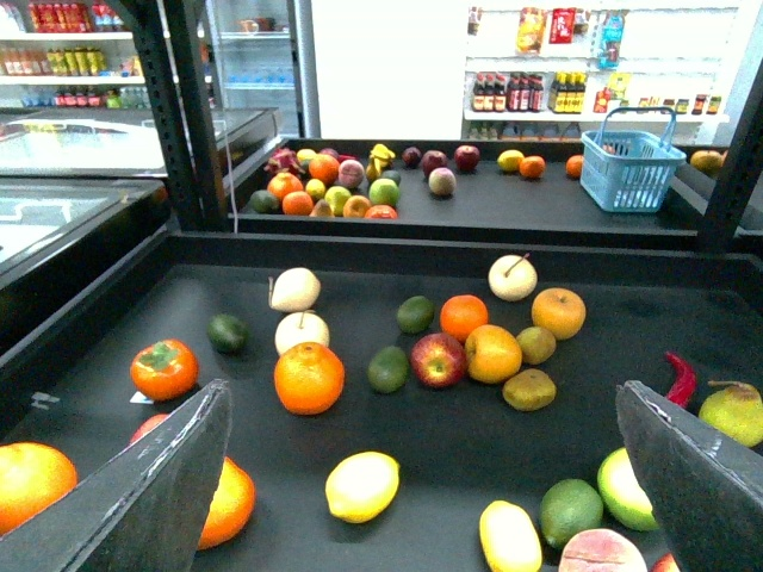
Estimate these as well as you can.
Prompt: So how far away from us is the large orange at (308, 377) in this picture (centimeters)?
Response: 61.8 centimeters

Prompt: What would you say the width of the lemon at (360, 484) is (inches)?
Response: 3.2 inches

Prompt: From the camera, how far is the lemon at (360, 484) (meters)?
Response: 0.497 meters

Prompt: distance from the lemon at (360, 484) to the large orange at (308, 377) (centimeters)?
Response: 16.8 centimeters

